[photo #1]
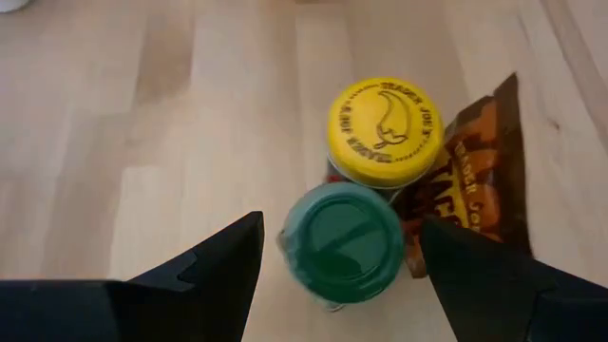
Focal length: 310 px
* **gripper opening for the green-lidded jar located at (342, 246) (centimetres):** 4.4
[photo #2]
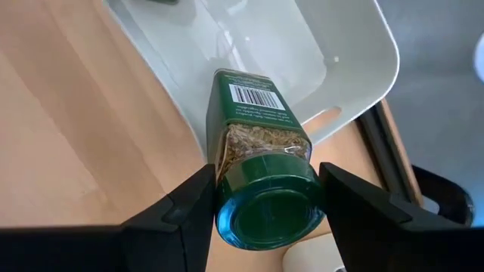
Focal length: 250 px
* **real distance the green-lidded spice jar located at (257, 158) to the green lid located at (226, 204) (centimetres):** 2.0
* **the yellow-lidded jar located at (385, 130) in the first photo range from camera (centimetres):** 12.4
